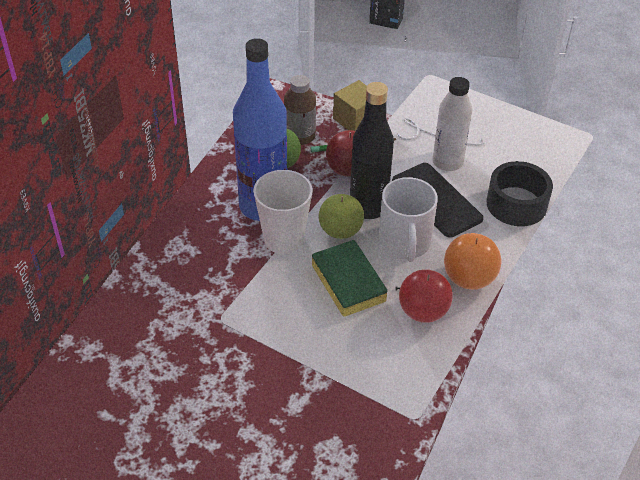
Prompt: Checking: how far is the block at pixel (350, 105) from my camera right now?
1: 160 cm
2: 265 cm
3: 96 cm
4: 58 cm
Response: 1

Prompt: camera to the sponge at pixel (349, 278) distance pls
1: 292 cm
2: 138 cm
3: 615 cm
Response: 2

Prompt: Can you tell how far pixel (158, 16) is from the camera?
1: 247 cm
2: 170 cm
3: 359 cm
Response: 2

Prompt: Calculate the distance from the sponge at pixel (349, 278) to the bottle at pixel (301, 109).
1: 59 cm
2: 32 cm
Response: 2

